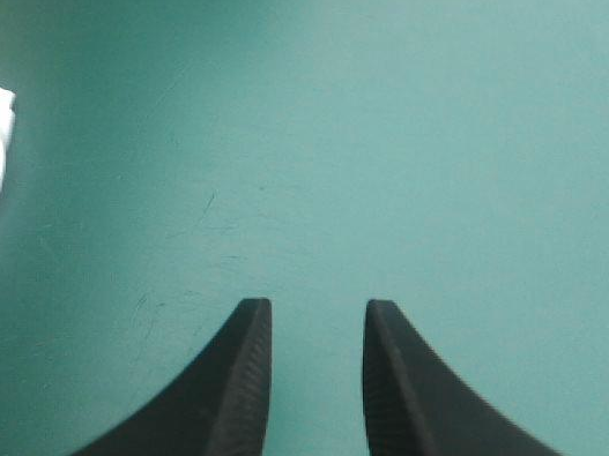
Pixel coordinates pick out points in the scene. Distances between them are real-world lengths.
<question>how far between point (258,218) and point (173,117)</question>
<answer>around 101 millimeters</answer>
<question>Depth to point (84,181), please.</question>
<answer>around 409 millimeters</answer>
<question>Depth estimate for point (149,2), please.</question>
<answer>around 449 millimeters</answer>
